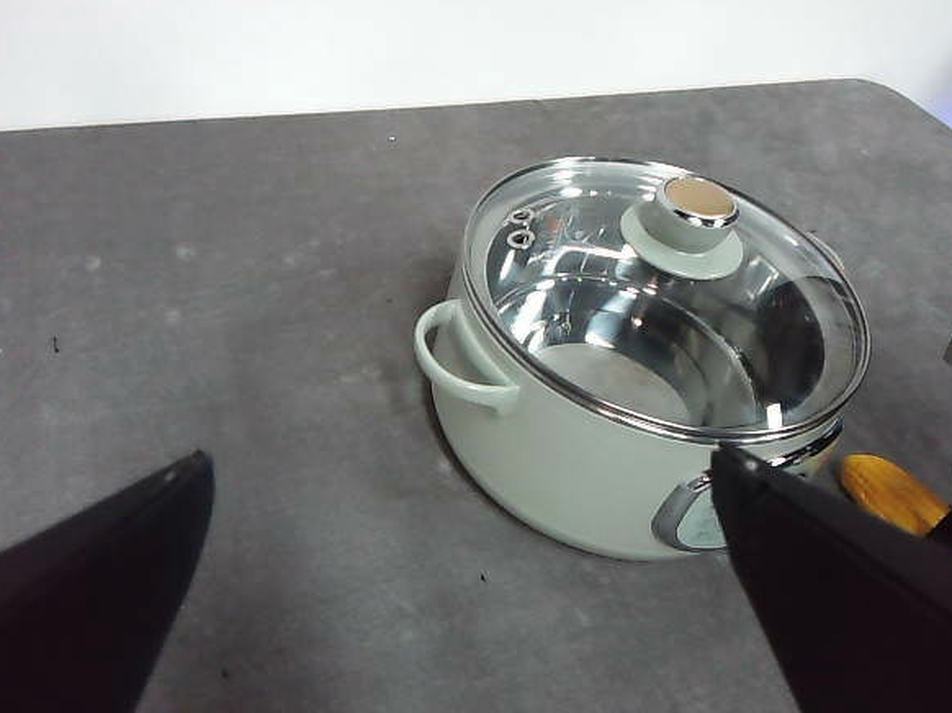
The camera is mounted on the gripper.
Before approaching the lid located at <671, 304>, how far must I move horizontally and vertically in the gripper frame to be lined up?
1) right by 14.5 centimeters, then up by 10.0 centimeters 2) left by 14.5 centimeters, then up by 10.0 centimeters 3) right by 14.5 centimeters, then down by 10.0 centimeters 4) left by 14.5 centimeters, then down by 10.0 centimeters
3
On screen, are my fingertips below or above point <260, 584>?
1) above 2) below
1
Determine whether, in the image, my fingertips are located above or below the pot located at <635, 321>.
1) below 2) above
1
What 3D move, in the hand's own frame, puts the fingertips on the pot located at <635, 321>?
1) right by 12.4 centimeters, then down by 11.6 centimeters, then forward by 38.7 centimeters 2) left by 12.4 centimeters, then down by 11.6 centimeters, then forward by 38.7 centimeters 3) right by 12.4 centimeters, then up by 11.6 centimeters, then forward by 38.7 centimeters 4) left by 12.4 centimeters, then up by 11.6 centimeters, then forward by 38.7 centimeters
1
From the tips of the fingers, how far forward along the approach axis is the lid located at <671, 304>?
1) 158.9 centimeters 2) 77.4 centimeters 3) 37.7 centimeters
3
